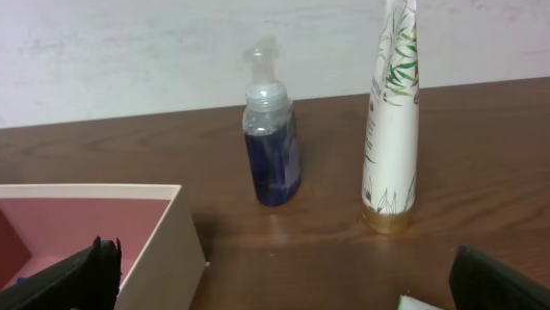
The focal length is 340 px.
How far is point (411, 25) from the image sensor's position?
9.23 inches

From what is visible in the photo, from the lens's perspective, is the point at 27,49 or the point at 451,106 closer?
the point at 451,106

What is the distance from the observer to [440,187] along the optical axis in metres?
0.366

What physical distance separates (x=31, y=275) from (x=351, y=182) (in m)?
0.336

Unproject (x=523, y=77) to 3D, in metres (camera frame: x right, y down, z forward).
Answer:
(0.433, -0.135, 0.568)

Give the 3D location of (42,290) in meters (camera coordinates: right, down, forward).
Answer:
(-0.046, 0.027, 0.069)

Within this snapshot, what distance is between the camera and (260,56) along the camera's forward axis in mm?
547

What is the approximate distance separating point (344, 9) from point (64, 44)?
45.2 centimetres

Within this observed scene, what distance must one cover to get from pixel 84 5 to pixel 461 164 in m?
0.580

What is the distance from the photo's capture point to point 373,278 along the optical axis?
0.282m

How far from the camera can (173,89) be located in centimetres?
58.9

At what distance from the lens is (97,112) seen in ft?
2.023

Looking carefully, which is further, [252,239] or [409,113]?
[252,239]

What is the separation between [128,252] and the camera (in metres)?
0.310

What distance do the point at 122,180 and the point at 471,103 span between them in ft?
1.743

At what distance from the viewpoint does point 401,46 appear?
0.236 metres

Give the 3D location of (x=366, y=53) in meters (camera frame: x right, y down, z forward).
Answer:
(0.151, -0.167, 0.547)

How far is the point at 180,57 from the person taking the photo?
55.7cm

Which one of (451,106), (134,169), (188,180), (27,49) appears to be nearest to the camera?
(188,180)

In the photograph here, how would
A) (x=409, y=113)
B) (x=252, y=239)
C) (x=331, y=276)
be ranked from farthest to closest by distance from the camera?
(x=252, y=239)
(x=331, y=276)
(x=409, y=113)

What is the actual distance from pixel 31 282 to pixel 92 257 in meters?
0.016

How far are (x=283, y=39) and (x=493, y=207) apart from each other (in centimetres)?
37.6
